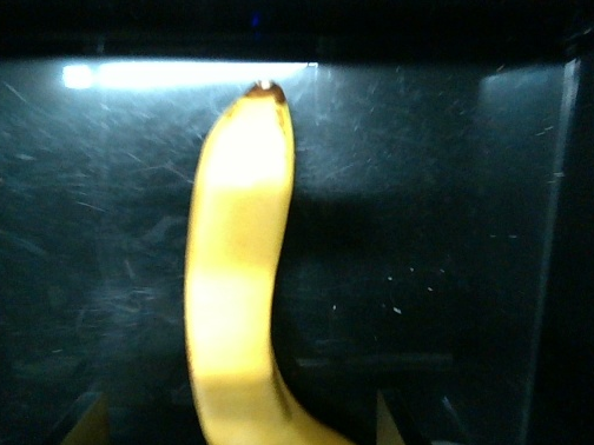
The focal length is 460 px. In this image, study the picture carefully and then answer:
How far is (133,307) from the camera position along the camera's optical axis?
197 mm

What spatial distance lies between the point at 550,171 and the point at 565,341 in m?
0.073

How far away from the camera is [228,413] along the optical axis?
17.0cm

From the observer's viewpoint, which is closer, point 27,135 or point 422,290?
point 27,135

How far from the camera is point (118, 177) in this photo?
0.186 metres

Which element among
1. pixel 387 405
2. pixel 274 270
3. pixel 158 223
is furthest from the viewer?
pixel 158 223

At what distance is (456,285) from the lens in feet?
0.676

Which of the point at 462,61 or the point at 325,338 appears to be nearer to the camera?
the point at 462,61

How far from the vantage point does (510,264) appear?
0.206 m

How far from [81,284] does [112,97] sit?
0.081 metres

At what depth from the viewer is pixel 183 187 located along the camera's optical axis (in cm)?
18.9

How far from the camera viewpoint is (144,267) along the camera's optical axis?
0.637 feet

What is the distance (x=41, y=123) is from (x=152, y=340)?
103 millimetres

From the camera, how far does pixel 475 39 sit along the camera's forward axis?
0.185m

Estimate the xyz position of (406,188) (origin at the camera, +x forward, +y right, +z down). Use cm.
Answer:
(19.6, 4.6, -1.4)

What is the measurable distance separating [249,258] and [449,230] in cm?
9.2

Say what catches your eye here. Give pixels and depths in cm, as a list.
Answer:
- long curved yellow banana (237, 318): 16.5 cm

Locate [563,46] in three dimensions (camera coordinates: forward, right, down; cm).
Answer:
(18.8, 10.7, -7.0)
